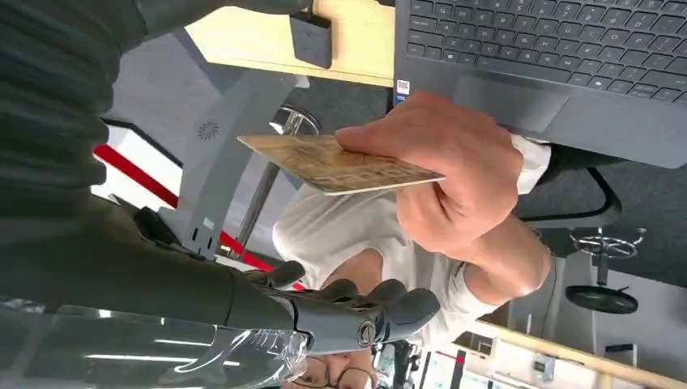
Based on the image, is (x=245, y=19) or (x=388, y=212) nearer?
(x=245, y=19)

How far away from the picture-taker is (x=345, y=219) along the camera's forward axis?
63.8 centimetres

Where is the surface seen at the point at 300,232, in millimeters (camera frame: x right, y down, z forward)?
(-80, 64, 638)

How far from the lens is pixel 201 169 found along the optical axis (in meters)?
1.359

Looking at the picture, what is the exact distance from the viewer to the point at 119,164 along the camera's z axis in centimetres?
115.8

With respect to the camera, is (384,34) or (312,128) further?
(312,128)

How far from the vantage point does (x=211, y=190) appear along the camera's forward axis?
1361 millimetres

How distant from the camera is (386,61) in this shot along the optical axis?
444mm

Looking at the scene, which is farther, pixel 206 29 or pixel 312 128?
pixel 312 128

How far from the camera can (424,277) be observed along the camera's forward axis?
0.591m

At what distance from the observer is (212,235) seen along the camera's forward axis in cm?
138.4

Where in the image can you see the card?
(335, 164)

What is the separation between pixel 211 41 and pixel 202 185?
91.0 cm

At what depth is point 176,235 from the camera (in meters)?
1.255

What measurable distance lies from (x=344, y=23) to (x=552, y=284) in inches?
97.17

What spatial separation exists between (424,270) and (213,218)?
3.365 feet

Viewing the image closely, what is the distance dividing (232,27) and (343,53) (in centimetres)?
15.5

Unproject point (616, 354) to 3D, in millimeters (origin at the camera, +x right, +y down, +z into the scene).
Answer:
(1651, 956, 2100)
